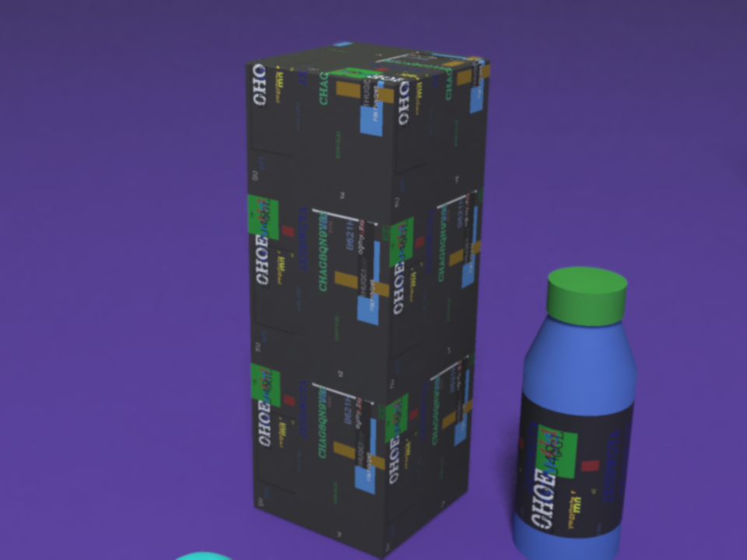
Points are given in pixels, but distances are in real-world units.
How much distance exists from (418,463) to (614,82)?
1082mm

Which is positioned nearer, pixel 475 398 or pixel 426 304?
pixel 426 304

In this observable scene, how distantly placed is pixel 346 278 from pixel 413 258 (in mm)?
26

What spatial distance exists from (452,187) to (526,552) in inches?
5.98

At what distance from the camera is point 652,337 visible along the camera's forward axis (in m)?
0.706

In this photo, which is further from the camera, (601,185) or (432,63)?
(601,185)

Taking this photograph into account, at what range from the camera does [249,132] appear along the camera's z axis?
458mm

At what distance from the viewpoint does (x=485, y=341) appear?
0.695m

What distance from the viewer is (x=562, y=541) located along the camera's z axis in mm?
472

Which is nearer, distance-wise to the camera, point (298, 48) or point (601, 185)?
point (601, 185)

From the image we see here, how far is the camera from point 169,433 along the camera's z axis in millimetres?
580

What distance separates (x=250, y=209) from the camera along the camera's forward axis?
1.539 feet

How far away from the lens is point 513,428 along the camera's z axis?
1.940 ft

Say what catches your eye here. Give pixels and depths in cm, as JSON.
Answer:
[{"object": "box", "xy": [363, 285], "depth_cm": 44.6}]

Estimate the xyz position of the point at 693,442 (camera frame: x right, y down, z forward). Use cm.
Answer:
(15.7, 7.9, 58.2)

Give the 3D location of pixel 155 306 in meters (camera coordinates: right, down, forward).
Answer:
(-0.136, 0.017, 0.738)

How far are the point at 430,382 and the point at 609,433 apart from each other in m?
0.074

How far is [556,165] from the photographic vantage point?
1086 millimetres
